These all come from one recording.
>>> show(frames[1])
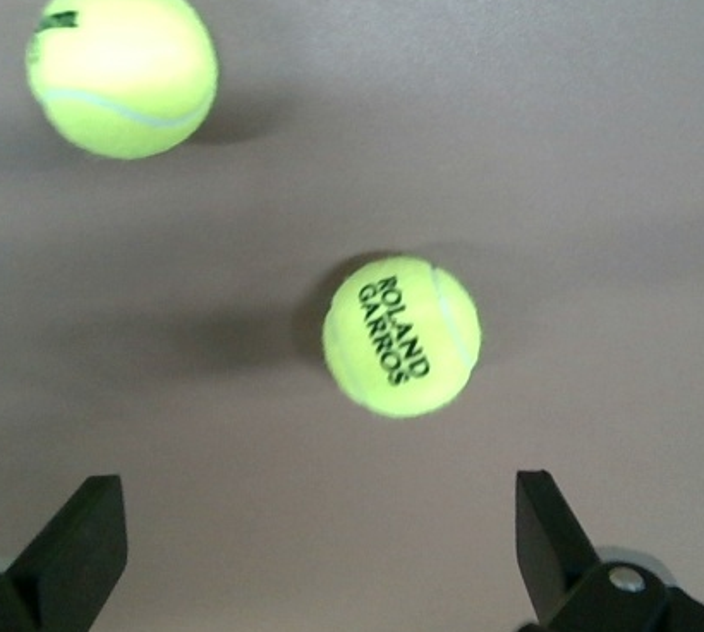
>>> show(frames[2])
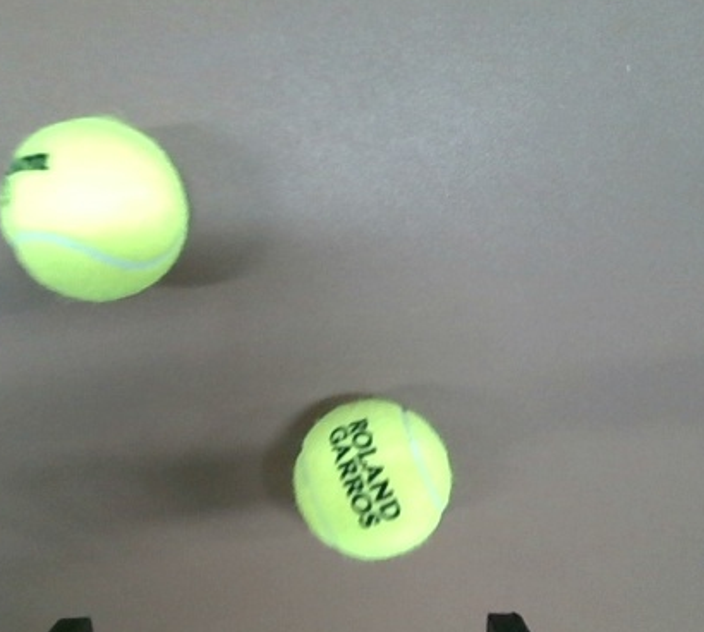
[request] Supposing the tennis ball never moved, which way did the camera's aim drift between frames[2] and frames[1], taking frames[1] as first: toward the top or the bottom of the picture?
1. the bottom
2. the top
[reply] 2.
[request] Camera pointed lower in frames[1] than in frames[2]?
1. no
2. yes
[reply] 2.
